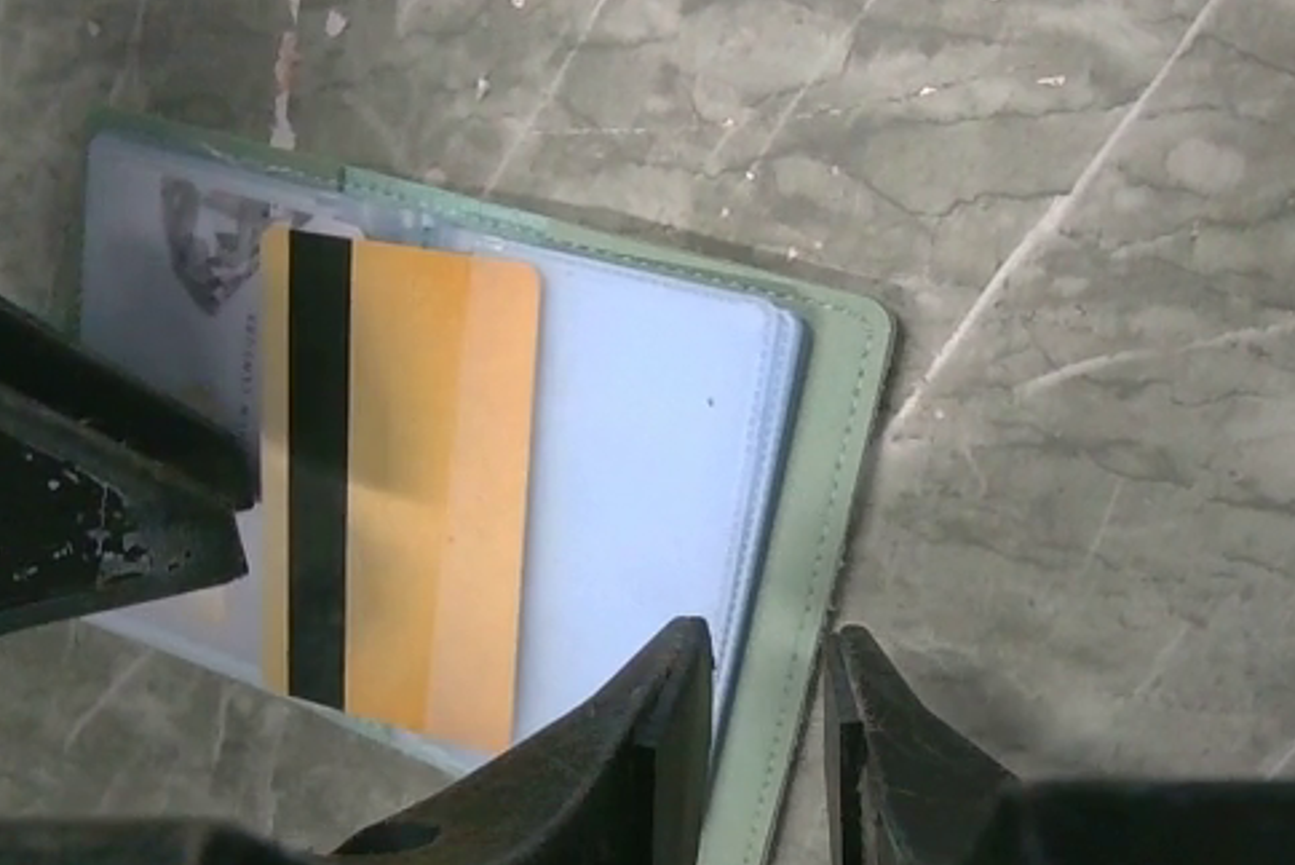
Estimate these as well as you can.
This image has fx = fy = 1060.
> What does the orange-gold card at [397, 352] measure lengthwise?
It comes to about 8.5 cm.
